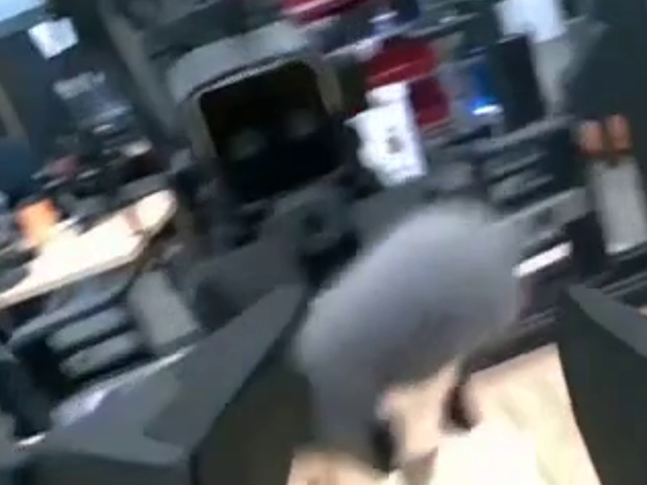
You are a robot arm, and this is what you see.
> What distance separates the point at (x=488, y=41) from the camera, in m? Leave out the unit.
3.59
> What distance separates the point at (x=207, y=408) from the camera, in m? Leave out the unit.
0.07
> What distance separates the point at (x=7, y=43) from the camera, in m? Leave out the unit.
4.04
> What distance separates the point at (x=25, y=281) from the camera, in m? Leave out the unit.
1.82
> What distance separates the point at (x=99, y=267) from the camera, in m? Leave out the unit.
1.74
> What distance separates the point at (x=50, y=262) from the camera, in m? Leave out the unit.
1.91
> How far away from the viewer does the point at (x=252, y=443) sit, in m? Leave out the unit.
0.08
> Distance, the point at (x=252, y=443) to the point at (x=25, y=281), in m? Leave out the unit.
1.90
